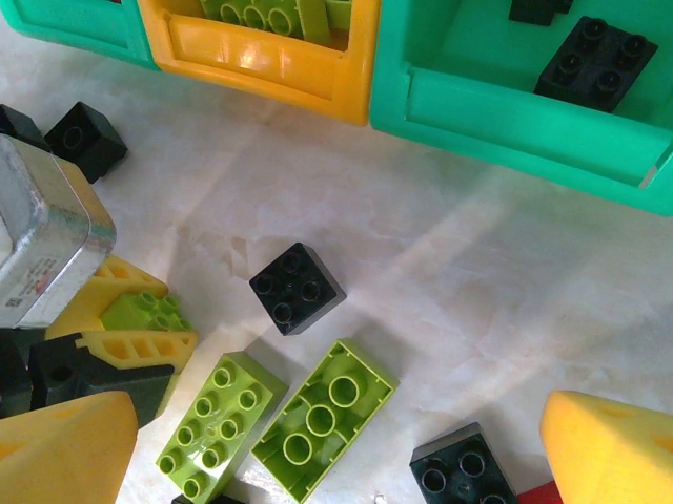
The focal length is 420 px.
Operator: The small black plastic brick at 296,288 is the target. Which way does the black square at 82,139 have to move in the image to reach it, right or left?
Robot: Right.
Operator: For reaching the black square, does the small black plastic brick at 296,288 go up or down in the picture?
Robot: Up.
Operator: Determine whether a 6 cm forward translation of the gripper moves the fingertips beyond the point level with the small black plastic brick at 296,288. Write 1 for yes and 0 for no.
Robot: 0
